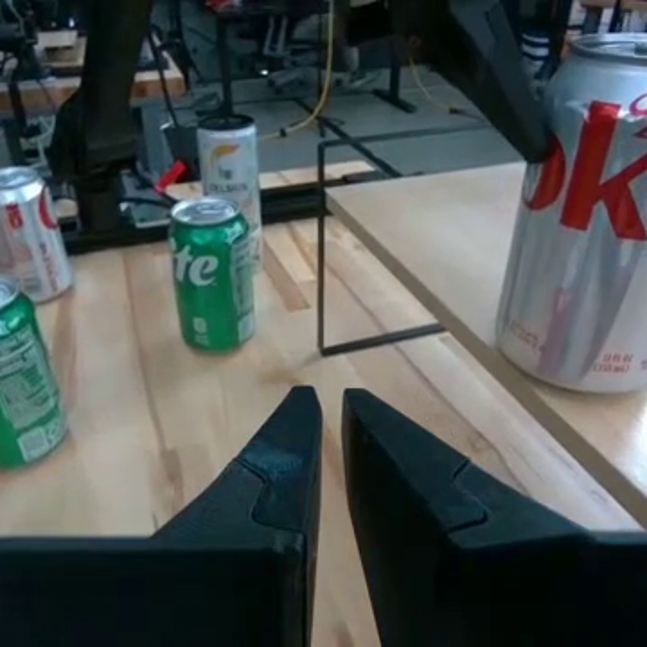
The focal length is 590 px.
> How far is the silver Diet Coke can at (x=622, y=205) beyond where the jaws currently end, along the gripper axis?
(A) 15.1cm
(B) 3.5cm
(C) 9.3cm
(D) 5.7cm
C
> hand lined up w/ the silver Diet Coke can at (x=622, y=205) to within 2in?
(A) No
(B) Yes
A
